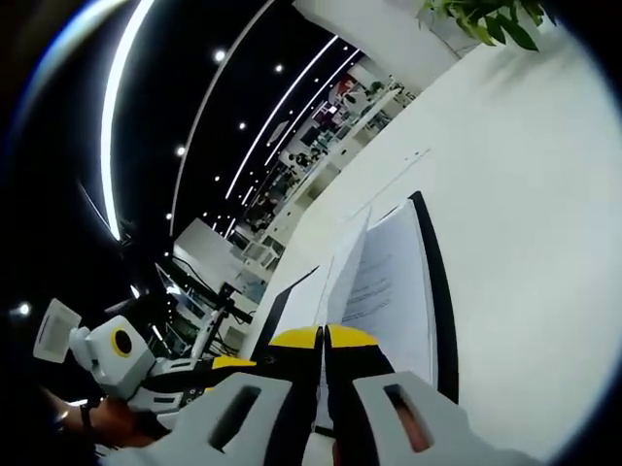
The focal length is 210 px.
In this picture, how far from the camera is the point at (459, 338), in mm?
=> About 113 mm
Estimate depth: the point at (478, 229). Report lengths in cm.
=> About 15.3 cm
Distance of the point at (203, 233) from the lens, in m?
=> About 4.427 m
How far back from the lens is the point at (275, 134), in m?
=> About 5.303 m
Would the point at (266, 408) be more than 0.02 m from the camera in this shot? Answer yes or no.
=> Yes
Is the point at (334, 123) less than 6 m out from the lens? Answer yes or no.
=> Yes
